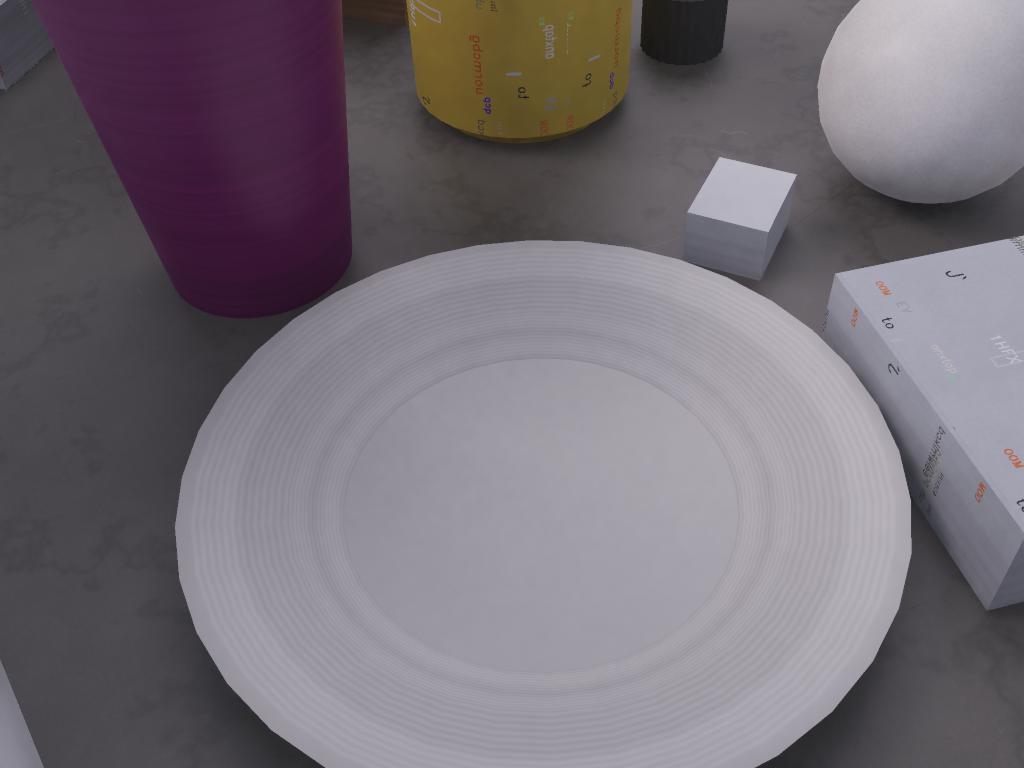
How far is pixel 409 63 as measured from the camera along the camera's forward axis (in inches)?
15.65

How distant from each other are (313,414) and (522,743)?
9.9 cm

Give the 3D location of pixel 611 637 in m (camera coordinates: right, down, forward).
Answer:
(0.021, 0.052, 0.224)

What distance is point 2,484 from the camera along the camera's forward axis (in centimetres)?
26.3

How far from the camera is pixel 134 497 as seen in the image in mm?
259

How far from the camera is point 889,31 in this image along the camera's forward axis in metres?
0.288

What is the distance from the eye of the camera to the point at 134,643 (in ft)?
0.758

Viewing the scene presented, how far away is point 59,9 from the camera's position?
0.233 metres

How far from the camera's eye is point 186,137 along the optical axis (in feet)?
0.828

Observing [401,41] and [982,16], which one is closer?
[982,16]

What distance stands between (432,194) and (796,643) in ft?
0.617

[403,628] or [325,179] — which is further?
[325,179]

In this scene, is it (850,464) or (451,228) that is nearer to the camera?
(850,464)

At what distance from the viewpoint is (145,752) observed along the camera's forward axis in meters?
0.214

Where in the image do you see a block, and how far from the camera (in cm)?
(738, 218), 29.8 cm

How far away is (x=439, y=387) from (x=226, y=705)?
9.4 centimetres

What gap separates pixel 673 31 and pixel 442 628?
245 millimetres

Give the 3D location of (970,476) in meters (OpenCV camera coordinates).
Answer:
(0.095, 0.019, 0.224)
